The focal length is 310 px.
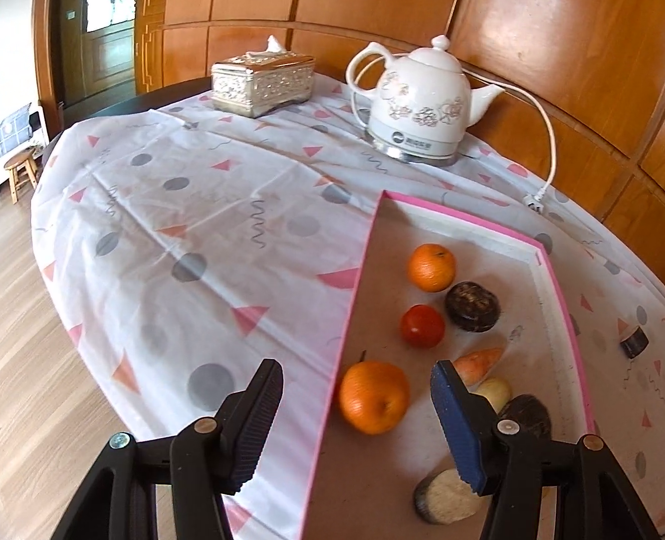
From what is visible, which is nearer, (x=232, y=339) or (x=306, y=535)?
(x=306, y=535)

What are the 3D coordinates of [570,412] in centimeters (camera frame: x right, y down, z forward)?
(17.8, 10.7, 16.2)

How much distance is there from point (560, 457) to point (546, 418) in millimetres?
119

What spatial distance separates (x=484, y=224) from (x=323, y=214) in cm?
16.1

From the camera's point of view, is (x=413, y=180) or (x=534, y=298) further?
(x=413, y=180)

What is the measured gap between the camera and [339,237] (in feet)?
0.90

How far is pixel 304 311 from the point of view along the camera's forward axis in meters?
0.21

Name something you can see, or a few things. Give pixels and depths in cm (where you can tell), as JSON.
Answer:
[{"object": "large orange", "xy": [374, 404], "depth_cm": 13.8}, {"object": "tomato", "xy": [422, 325], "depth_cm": 18.9}, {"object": "white kettle", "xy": [420, 104], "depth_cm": 35.1}, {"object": "desk", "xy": [182, 216], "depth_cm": 26.6}, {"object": "dark round fruit", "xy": [471, 306], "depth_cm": 20.4}, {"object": "pink-edged tray", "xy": [353, 295]}]

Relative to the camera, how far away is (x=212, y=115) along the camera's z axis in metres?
0.45

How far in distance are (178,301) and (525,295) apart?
0.30 metres

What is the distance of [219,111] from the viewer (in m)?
0.47

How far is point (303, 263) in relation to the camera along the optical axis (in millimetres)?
245

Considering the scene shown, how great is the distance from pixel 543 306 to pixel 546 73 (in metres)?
0.39

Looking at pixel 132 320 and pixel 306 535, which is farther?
pixel 132 320

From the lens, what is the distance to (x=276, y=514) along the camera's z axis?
13.1cm

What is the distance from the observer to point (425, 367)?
0.19 m

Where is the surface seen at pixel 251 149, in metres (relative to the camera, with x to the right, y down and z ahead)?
(-0.105, -0.154, 0.364)

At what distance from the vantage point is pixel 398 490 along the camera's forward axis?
13.4cm
